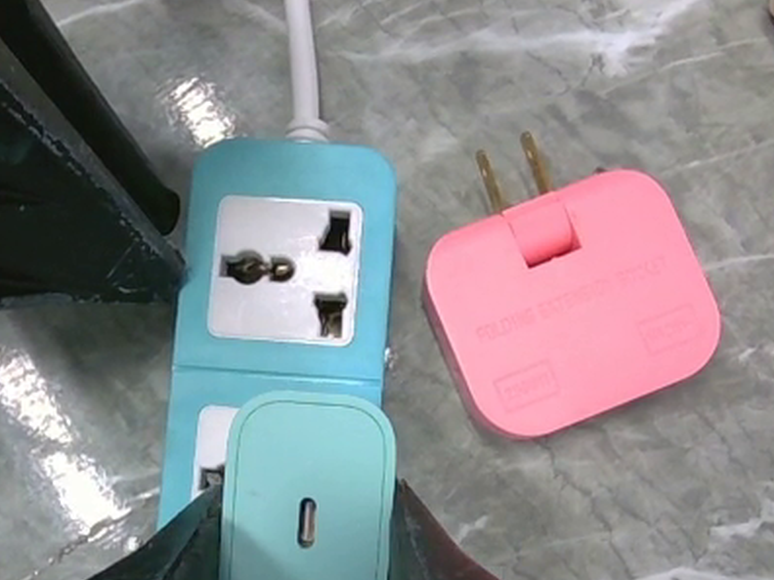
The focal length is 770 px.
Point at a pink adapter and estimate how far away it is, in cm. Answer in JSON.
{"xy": [573, 307], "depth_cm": 18.8}
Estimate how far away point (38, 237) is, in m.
0.150
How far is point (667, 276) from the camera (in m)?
0.188
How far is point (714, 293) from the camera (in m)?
0.204
